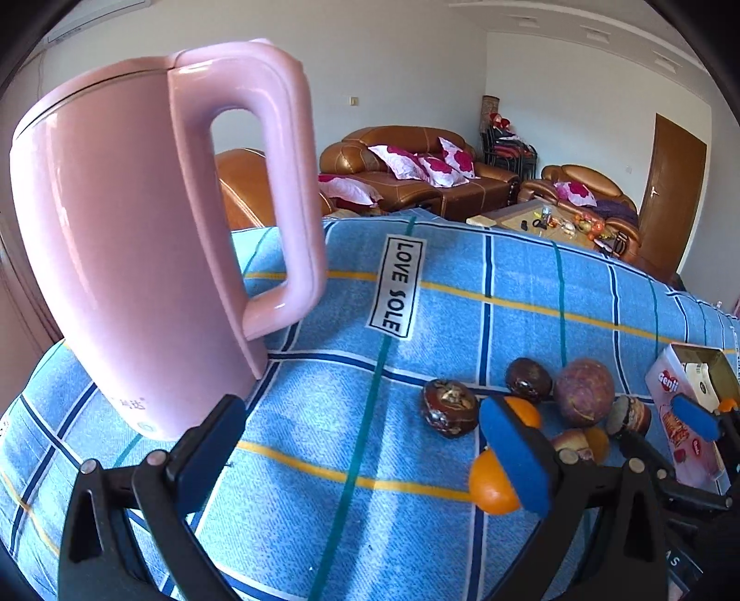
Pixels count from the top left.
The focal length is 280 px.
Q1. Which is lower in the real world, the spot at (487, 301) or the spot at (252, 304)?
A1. The spot at (487, 301) is lower.

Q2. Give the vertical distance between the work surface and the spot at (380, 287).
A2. Its height is 0.027 m.

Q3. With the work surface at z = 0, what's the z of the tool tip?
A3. I'd estimate 0.047 m.

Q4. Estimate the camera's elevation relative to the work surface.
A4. It's 0.156 m up.

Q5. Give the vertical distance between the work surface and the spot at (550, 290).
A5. Its height is 0.038 m.

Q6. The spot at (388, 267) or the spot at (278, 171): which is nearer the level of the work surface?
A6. It's the spot at (388, 267).

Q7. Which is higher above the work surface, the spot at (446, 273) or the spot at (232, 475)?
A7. It's the spot at (446, 273).

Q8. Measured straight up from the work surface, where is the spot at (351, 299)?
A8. Its height is 0.018 m.

